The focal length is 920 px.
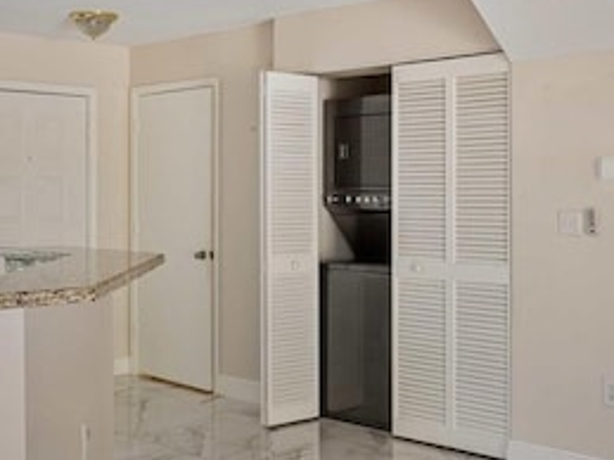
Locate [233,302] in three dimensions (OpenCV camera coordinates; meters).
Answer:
(-0.47, 0.46, 5.84)

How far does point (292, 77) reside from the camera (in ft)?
16.8

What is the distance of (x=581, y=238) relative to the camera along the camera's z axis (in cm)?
416

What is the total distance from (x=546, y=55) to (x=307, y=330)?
80.4 inches

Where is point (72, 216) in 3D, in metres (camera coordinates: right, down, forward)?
(-1.58, -0.09, 6.19)

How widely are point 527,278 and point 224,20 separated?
242 cm

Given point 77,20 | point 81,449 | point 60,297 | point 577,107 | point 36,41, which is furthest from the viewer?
point 36,41

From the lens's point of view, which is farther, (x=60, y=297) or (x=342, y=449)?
(x=342, y=449)

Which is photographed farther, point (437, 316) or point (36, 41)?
point (36, 41)

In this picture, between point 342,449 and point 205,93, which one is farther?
point 205,93

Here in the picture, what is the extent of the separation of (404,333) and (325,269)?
2.25ft

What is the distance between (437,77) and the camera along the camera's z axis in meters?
4.64

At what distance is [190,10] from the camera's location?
17.0 ft

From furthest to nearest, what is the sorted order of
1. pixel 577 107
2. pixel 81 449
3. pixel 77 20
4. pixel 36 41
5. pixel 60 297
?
1. pixel 36 41
2. pixel 77 20
3. pixel 577 107
4. pixel 81 449
5. pixel 60 297

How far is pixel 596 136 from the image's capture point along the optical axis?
409 cm

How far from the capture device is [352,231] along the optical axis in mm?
5538

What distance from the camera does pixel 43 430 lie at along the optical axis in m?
2.73

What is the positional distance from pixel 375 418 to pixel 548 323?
49.3 inches

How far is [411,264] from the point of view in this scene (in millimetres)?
4813

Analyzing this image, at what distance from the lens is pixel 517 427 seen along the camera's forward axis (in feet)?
14.4

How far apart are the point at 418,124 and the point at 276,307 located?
128cm

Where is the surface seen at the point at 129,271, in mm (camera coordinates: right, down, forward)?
(-600, 139, 3108)

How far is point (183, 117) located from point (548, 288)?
2.87 m
